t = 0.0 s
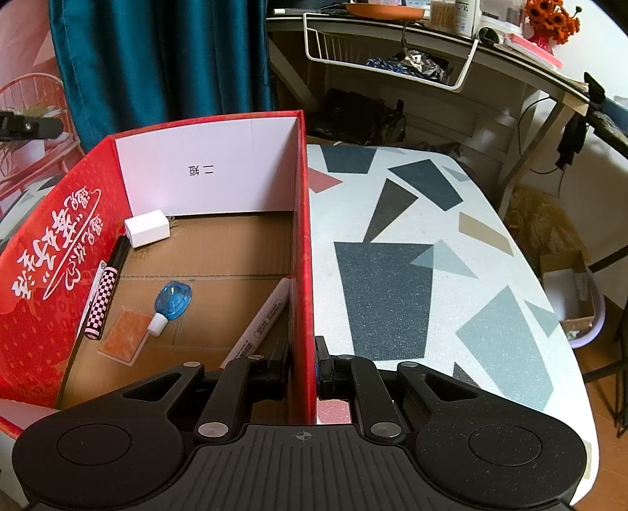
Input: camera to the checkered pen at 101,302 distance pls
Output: 24.3 cm, roughly.
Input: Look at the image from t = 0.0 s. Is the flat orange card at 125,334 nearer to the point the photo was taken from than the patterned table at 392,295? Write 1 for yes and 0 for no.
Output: 1
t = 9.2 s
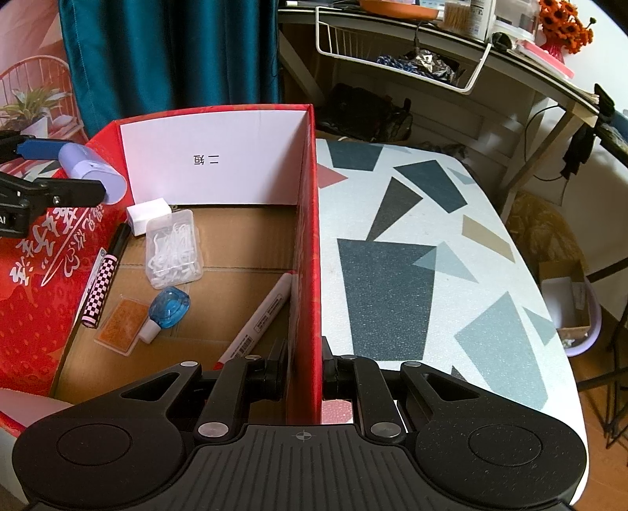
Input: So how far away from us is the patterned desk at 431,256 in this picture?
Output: Estimated at 31.5 cm.
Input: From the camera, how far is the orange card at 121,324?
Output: The camera is 23.1 cm from the orange card at 121,324.
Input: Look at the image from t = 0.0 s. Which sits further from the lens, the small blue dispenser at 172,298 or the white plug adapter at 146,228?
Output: The white plug adapter, I'd say.
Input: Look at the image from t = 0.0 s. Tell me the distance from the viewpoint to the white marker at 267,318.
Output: The depth is 24.1 cm.
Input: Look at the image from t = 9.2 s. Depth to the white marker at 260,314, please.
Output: Close to 24.1 cm.
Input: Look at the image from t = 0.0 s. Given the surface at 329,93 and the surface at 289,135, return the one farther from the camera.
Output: That would be the surface at 329,93.
